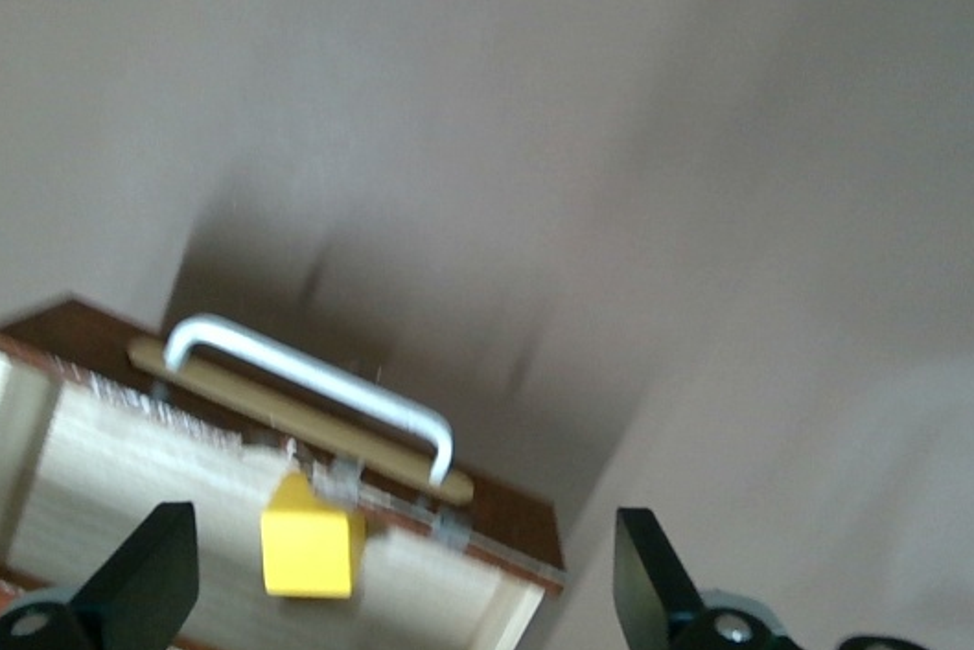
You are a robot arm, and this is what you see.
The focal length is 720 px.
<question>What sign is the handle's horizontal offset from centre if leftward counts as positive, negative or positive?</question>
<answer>Positive.</answer>
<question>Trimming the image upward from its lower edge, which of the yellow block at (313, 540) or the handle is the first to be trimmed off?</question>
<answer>The yellow block.</answer>
